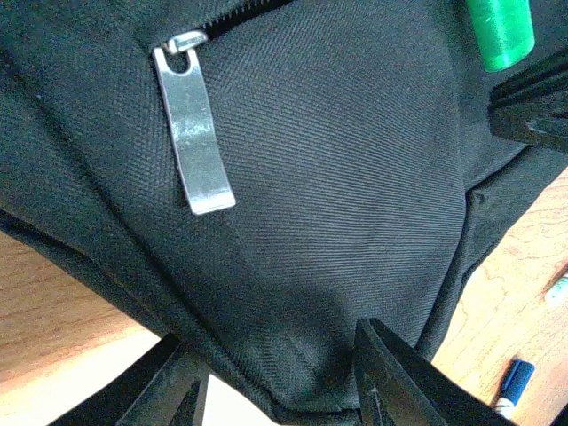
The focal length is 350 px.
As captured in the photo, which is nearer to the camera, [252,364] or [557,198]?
[252,364]

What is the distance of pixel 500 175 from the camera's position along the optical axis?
17.1cm

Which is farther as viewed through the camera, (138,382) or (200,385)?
(200,385)

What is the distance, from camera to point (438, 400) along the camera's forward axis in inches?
2.19

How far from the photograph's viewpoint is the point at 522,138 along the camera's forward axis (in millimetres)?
138

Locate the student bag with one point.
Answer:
(336,222)

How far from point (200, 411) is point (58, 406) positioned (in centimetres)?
6.6

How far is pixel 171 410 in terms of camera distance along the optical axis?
68 millimetres

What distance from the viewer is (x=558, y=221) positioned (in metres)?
0.355

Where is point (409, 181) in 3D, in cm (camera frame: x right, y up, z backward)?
(4.2, 1.1, -11.2)

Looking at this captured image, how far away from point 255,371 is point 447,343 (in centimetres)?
19.6

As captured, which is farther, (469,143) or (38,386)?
(469,143)

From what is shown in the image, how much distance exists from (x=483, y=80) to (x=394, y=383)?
147mm

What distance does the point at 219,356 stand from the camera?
8.6cm

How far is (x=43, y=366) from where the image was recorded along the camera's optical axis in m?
0.114

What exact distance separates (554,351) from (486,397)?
123 millimetres

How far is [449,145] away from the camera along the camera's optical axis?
13.0cm

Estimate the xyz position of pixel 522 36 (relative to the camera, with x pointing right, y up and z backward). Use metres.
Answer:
(0.089, 0.066, -0.127)
